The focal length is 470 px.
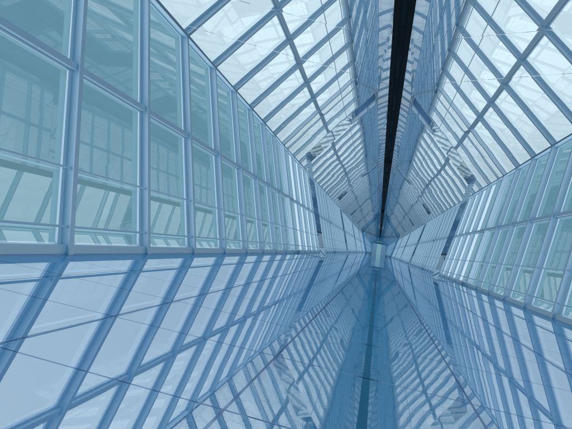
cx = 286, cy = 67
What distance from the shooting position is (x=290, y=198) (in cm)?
2129

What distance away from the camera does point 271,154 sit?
34464mm

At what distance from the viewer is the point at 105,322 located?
8.69 ft

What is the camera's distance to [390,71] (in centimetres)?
854

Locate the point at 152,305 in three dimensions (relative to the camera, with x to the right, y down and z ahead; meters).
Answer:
(-0.94, 1.69, 3.34)

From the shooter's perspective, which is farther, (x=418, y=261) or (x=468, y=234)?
(x=418, y=261)

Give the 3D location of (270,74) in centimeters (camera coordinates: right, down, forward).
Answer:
(-37, 18, 1125)

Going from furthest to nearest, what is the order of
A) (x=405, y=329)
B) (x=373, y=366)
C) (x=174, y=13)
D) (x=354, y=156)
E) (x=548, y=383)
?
(x=354, y=156) > (x=174, y=13) > (x=405, y=329) > (x=548, y=383) > (x=373, y=366)

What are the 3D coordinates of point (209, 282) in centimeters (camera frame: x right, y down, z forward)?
(-84, 236, 519)

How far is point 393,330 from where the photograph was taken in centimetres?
418

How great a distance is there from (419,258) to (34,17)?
41696 millimetres

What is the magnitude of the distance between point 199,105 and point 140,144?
27.4 metres

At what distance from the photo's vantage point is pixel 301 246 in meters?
20.5

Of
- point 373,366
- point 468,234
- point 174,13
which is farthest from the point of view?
point 468,234

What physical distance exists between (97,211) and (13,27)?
1301 inches

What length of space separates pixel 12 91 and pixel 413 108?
43961 millimetres

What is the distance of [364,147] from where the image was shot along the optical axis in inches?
601

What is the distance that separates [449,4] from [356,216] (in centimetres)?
5381

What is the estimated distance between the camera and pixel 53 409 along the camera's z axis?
1.47 m

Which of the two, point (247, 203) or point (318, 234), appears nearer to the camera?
point (318, 234)

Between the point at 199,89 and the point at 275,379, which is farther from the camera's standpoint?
the point at 199,89

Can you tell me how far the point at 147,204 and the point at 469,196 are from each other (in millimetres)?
16430

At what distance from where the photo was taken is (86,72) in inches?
254
